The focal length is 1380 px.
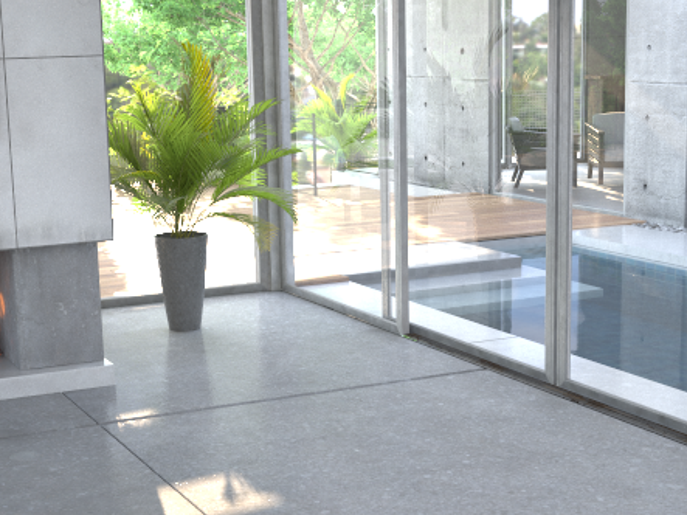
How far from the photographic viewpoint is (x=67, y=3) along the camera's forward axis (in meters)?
6.85

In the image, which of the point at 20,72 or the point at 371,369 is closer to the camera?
the point at 20,72

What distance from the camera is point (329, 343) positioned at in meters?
8.09

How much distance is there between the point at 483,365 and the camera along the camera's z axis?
294 inches

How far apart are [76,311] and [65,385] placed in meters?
0.40

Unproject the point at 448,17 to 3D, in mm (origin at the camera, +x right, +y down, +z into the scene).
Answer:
(575, -1309, 7640)

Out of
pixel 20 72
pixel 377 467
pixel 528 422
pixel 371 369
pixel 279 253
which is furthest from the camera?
pixel 279 253

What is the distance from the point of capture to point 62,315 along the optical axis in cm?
718

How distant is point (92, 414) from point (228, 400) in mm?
685

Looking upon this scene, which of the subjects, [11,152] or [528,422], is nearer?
[528,422]

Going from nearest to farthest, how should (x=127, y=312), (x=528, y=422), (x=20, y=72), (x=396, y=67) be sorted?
(x=528, y=422) < (x=20, y=72) < (x=396, y=67) < (x=127, y=312)

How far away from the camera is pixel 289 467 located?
5.75 meters

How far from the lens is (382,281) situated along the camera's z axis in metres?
8.45

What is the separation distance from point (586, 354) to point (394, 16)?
2415 mm

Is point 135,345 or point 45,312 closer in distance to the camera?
point 45,312

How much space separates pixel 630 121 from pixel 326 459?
2.06m

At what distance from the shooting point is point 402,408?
6.64 meters

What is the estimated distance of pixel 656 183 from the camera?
6167 millimetres

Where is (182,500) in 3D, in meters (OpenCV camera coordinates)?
(-0.64, 0.96, 5.36)

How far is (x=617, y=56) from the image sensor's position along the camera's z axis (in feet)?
20.8

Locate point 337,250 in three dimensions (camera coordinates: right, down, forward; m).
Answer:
(-0.04, -0.04, 8.99)

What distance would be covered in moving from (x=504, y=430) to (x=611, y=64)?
174 cm

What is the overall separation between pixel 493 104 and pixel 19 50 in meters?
2.45
